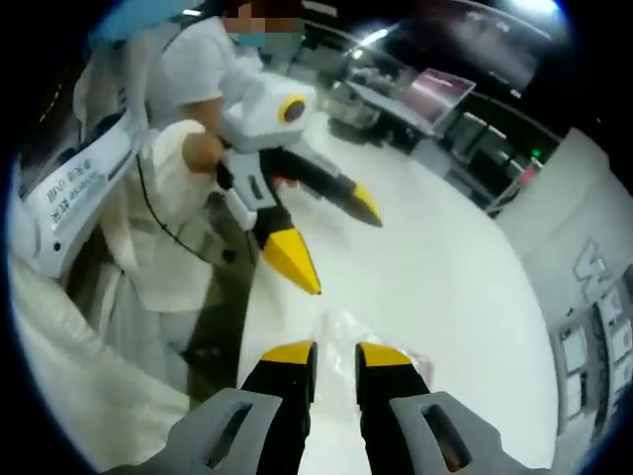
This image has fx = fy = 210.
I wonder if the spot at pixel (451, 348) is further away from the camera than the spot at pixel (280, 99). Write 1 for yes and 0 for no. 1
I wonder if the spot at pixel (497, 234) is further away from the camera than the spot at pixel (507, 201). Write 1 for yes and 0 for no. 0
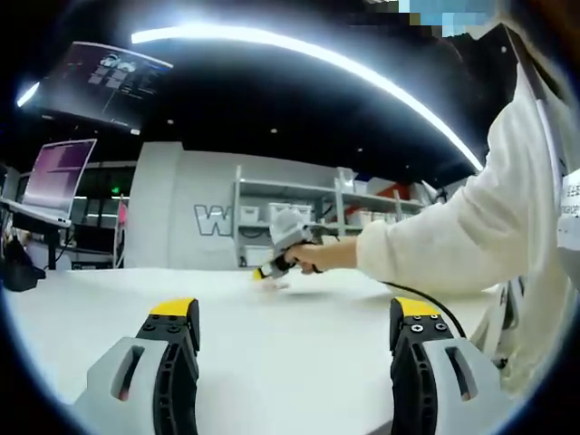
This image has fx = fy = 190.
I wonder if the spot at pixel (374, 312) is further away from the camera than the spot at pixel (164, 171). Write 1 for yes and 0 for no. 0
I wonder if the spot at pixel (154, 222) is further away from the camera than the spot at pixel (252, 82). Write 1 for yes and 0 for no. 1
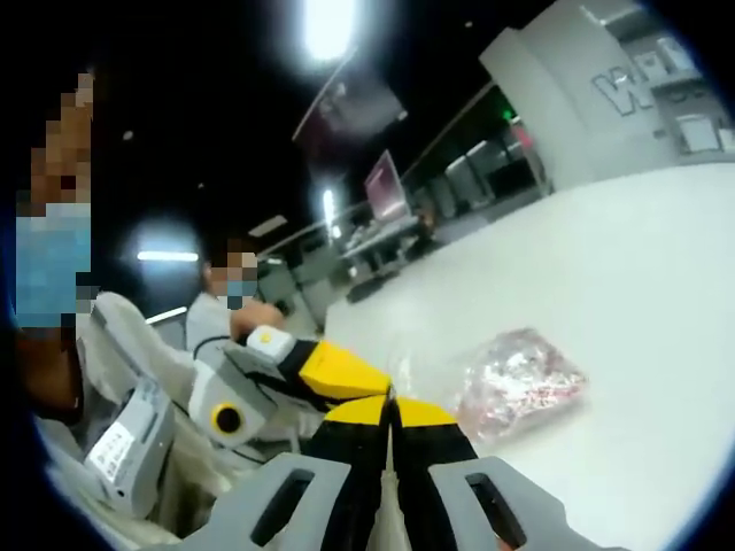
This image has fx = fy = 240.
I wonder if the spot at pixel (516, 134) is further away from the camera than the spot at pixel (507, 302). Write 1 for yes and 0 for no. 1
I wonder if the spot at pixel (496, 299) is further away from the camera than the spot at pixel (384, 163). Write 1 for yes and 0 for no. 0
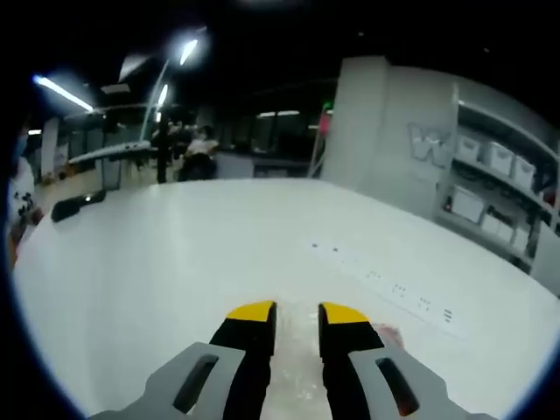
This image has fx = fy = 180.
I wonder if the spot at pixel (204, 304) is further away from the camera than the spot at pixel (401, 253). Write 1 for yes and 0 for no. 0
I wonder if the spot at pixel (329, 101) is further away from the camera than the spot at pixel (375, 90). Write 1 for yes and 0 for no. 1
